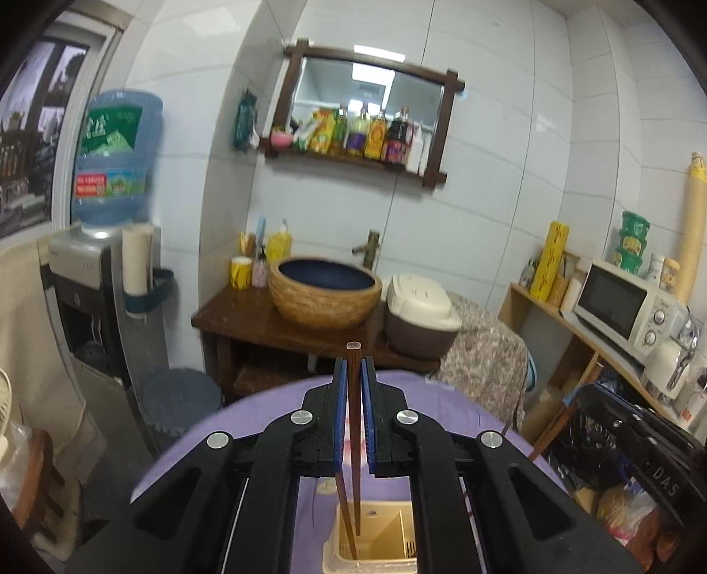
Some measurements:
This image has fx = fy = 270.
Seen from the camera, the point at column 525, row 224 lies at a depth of 110 centimetres.
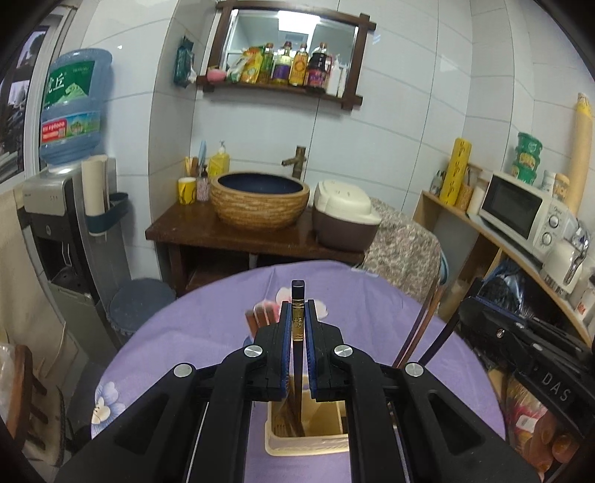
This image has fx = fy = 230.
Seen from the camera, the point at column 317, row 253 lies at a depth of 76 centimetres.
